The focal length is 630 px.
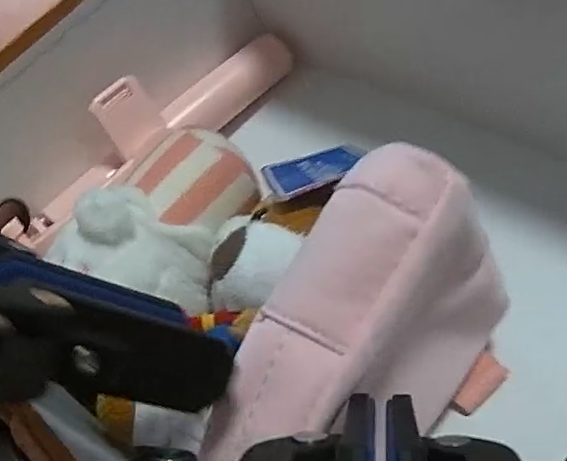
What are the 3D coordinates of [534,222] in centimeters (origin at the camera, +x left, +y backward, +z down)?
(-10.7, -25.9, -0.4)

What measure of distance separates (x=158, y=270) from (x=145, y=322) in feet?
0.377

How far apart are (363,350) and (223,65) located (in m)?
0.242

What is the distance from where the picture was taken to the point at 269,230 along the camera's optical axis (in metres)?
0.219

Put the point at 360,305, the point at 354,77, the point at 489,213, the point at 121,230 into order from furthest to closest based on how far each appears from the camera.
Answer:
the point at 354,77
the point at 489,213
the point at 121,230
the point at 360,305

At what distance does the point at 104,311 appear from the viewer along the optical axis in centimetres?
11.4

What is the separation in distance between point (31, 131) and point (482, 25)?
20.9 cm

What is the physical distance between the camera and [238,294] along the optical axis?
21.4 cm

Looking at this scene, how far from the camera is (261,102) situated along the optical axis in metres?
0.356

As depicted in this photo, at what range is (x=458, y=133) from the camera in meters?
0.301

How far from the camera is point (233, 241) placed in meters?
0.225

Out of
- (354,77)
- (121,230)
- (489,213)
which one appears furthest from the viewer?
(354,77)

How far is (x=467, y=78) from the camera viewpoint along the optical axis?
279mm

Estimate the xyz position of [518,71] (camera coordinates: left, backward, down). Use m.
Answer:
(-0.097, -0.251, -0.068)

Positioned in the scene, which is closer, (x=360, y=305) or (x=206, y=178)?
(x=360, y=305)

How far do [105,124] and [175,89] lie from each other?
0.188ft

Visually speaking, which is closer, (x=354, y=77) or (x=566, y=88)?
(x=566, y=88)

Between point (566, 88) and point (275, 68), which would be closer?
point (566, 88)

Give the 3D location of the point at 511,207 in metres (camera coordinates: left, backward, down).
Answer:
(-0.099, -0.267, -0.010)

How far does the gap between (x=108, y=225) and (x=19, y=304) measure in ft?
0.438

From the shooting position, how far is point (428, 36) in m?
0.276

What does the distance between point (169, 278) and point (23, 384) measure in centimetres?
13.8

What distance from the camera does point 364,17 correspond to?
29.6cm
